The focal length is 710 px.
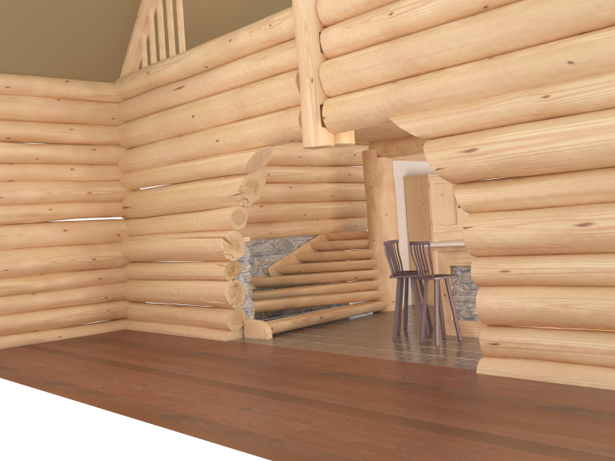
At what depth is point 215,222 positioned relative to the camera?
10818 millimetres

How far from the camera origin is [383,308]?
12.6m

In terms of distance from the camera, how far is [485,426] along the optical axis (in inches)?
211

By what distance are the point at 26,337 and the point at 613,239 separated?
9.29 m

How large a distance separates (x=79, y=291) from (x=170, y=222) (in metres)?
2.08

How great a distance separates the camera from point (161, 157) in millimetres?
11757

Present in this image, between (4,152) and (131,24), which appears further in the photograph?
(131,24)

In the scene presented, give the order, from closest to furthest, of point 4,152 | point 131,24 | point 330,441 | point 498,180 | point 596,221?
1. point 330,441
2. point 596,221
3. point 498,180
4. point 4,152
5. point 131,24

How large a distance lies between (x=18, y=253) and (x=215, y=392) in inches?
234

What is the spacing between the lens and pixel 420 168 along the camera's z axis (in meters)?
13.7

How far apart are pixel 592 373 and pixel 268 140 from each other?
5260mm

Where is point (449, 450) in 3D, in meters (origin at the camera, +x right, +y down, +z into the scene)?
(0.98, 1.51, 4.88)

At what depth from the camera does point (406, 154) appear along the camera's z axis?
1233cm

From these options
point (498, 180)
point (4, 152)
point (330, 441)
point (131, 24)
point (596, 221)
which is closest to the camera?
point (330, 441)

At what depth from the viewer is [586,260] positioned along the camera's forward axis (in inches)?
249

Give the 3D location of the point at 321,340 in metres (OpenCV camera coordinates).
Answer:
(0.19, 1.54, 9.94)

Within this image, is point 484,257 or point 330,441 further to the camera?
point 484,257

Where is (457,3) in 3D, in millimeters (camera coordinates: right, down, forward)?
(1560, -2359, 7308)

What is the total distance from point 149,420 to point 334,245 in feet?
23.8

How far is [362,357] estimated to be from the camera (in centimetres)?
847

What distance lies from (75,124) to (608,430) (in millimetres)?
10112

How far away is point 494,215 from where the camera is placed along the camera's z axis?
7067 mm

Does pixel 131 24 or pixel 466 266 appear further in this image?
pixel 131 24
